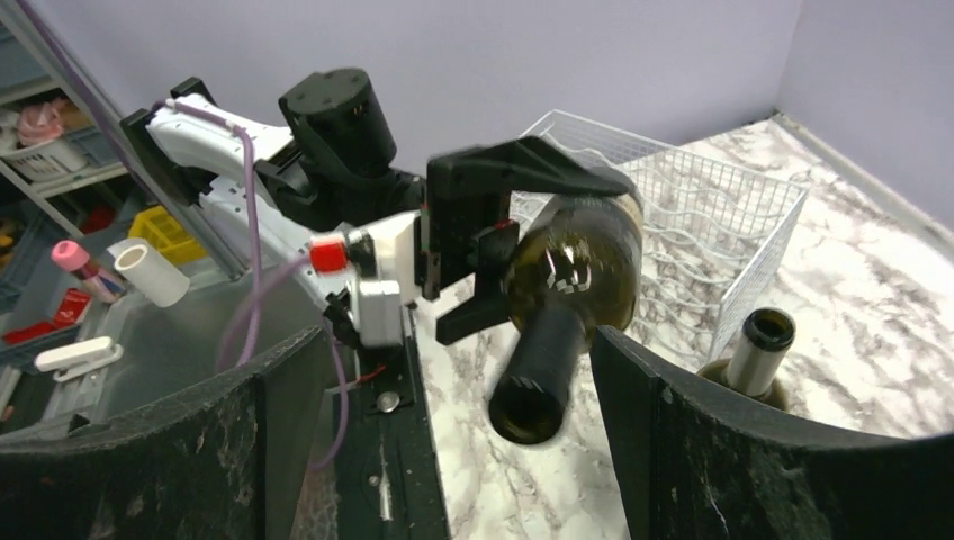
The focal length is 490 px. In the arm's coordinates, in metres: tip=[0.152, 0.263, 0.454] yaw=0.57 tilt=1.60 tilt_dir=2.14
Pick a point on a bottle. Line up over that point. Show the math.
Bottle: at (570, 278)
Going straight down, the gripper lands at: (483, 391)
Offset right in the picture: about 0.038 m
Offset up in the picture: about 0.069 m
Picture right, in the arm's axes = (cos(yaw), sin(yaw)) = (cos(0.57), sin(0.57)) = (0.842, 0.540)
Picture up, in the arm's axes = (-sin(yaw), cos(yaw)) = (-0.540, 0.842)
Move = offset right * picture right + offset up * picture up = 0.038 * (0.842, 0.540) + 0.069 * (-0.540, 0.842) = (-0.005, 0.079) m
Target = tip + move = (0.152, 0.263) + (-0.005, 0.079) = (0.147, 0.342) m
Distance to move = sqrt((-0.005)^2 + 0.079^2) = 0.079 m
Lined up before moving (within 0.02 m)? 0.079 >= 0.02, so no
